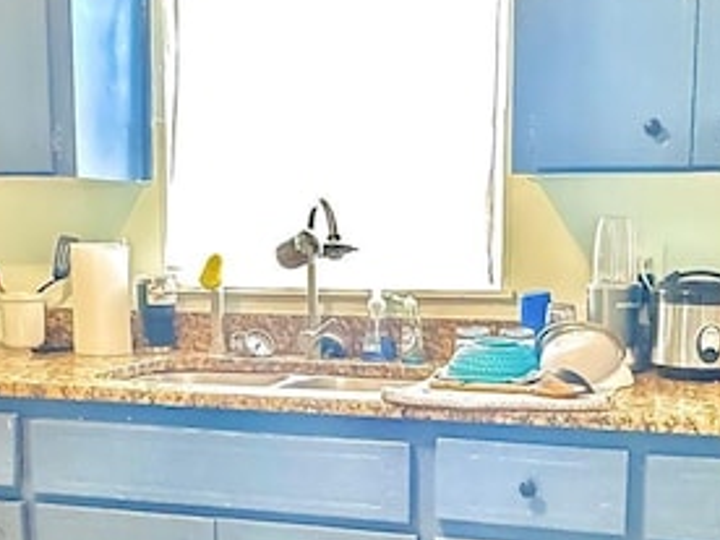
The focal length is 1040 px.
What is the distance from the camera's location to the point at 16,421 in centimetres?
240

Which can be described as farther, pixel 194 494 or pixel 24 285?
pixel 24 285

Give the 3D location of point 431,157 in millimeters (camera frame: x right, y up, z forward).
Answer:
(190, 288, 2757)

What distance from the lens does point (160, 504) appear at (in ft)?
7.47

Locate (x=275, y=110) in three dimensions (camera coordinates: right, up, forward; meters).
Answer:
(-0.23, 0.43, 2.91)

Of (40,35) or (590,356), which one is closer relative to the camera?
(590,356)

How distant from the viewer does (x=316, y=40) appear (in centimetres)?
286

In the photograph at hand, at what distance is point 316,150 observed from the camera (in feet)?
9.43

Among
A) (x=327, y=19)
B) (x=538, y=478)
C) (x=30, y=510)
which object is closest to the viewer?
(x=538, y=478)

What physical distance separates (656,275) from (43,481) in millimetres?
1513

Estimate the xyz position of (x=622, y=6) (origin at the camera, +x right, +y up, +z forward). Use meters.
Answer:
(0.55, 0.55, 2.23)

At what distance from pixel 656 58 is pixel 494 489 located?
37.8 inches

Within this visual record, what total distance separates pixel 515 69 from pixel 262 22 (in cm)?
88

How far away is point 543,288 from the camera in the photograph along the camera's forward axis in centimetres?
261

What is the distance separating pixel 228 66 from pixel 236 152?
232 millimetres

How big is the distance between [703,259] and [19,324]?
183 centimetres

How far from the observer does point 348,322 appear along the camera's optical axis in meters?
2.74

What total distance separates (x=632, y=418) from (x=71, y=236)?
5.90ft

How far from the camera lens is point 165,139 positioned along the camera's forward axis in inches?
118

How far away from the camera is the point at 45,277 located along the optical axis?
310 centimetres

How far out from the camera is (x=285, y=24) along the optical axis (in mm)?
2896

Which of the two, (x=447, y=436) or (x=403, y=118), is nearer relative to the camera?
(x=447, y=436)

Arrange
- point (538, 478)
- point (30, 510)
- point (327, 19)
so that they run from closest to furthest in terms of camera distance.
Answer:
1. point (538, 478)
2. point (30, 510)
3. point (327, 19)
